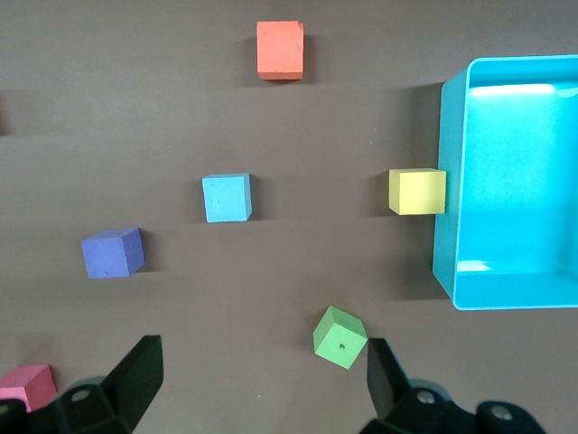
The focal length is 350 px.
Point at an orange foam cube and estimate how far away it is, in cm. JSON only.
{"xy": [280, 38], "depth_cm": 44.1}
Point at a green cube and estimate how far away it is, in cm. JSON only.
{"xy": [340, 338], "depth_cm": 52.7}
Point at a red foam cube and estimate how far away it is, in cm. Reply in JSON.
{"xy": [29, 384], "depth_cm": 56.2}
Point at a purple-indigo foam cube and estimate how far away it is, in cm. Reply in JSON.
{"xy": [113, 252], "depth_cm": 50.2}
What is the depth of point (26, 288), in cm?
58.6
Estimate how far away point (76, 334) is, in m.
0.602
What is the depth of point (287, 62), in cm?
45.0
